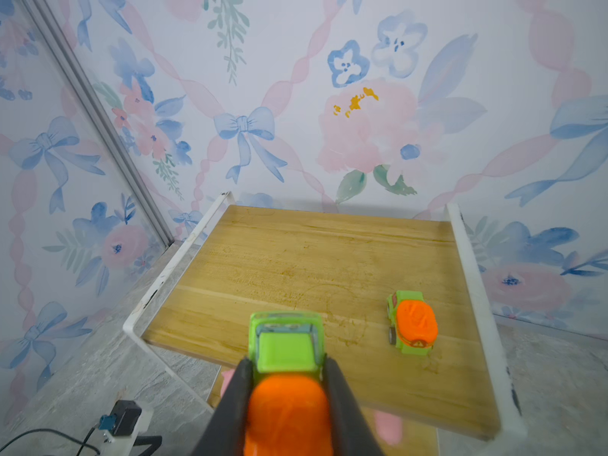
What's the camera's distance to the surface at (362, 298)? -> Roughly 0.246 m
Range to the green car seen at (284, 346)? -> Roughly 0.084 m
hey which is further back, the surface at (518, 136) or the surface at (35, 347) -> The surface at (35, 347)
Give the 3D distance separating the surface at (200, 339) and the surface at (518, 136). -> Roughly 0.486 m
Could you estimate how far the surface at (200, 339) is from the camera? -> Roughly 0.229 m
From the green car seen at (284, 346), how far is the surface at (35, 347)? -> Roughly 0.816 m
